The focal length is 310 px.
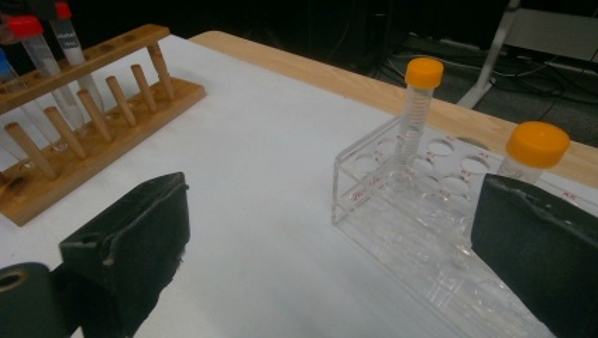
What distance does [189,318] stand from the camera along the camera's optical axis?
0.657ft

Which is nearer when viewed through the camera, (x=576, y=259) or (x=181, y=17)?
(x=576, y=259)

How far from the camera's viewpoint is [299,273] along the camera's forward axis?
0.22 m

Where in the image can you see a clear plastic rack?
[430, 211]

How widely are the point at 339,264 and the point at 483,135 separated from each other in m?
0.25

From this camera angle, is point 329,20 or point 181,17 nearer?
point 181,17

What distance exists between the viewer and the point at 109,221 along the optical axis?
60 mm

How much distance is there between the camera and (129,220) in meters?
0.06

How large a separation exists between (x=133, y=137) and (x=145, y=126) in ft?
0.06

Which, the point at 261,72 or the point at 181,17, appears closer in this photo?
the point at 261,72

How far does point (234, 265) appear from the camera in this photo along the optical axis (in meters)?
0.23

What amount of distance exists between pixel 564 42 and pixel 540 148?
1.58 m

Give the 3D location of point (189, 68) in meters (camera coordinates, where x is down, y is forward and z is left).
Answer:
(-0.155, 0.472, 0.168)

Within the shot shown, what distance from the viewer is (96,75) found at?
1.528 feet

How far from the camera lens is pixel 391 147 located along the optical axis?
0.710ft

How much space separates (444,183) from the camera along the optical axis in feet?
0.61

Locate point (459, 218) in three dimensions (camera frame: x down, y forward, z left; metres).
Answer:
(0.028, 0.168, -0.089)

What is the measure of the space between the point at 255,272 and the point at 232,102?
0.796ft
